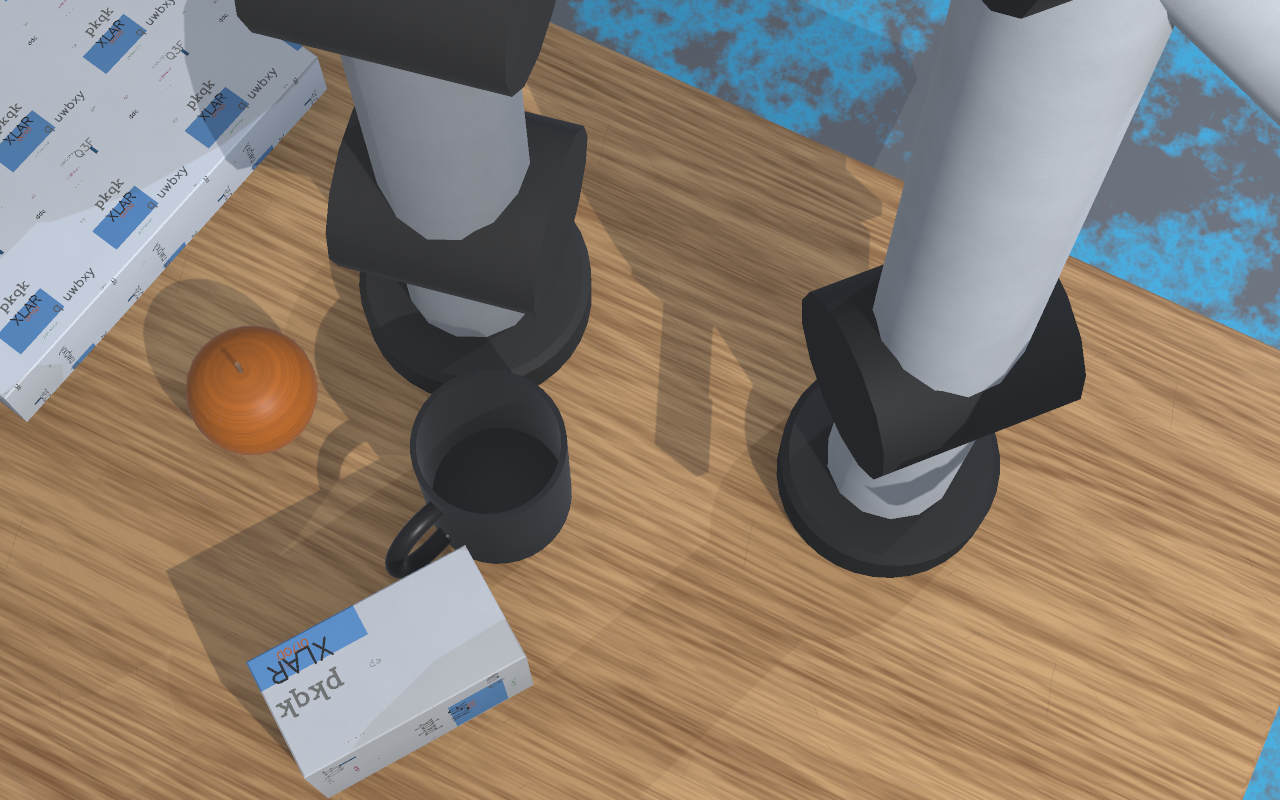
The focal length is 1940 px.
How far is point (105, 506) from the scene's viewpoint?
1.023 meters

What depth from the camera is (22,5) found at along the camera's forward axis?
42.21 inches

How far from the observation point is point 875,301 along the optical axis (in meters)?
0.798

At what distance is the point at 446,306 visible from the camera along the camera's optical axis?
979 millimetres

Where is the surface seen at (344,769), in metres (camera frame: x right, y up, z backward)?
(-0.142, -0.178, -0.933)

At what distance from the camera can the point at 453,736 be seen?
98.7 centimetres

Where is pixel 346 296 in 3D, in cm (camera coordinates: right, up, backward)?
(-16.1, 5.7, -106.2)

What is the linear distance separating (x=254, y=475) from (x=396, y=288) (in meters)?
0.125

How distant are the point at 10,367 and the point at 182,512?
0.116 metres

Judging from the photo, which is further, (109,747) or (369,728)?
(109,747)

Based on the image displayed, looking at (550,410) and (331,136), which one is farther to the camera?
(331,136)

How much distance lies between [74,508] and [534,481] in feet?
0.797

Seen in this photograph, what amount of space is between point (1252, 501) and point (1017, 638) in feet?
0.489

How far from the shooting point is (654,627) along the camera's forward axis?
100.5 centimetres

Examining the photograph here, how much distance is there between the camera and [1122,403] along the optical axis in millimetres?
1046

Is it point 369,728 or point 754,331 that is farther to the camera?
point 754,331

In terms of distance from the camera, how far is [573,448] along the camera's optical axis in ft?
3.398
